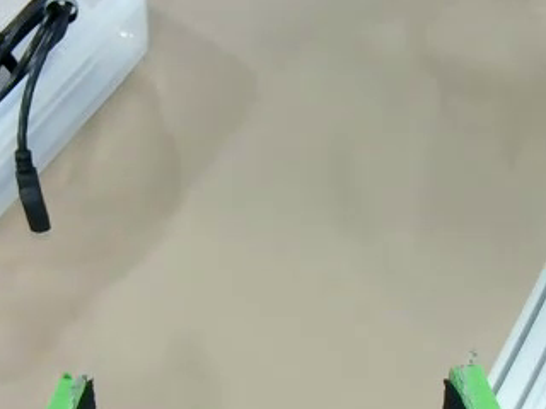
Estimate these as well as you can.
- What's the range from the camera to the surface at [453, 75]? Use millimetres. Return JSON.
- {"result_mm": 527}
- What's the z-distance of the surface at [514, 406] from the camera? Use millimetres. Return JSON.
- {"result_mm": 558}
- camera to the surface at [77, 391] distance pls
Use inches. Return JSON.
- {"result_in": 5.2}
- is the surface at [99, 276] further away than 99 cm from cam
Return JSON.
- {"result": false}
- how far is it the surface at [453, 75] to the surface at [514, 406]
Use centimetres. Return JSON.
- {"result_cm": 32.5}
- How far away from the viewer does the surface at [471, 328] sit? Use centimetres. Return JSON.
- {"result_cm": 44.1}
